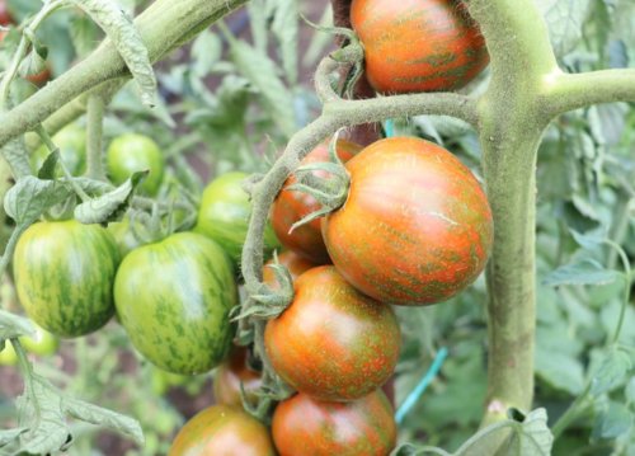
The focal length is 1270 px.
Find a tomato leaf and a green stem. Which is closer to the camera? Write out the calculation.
Tomato leaf: at (104, 418), depth ≈ 43.5 cm
Green stem: at (95, 137), depth ≈ 52.4 cm
Comparison: 43.5 < 52.4
Closer to the camera: tomato leaf
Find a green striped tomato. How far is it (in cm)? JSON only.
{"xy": [410, 224], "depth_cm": 42.7}
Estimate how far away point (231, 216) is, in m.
0.537
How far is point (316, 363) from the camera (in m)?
0.451
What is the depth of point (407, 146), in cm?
43.8
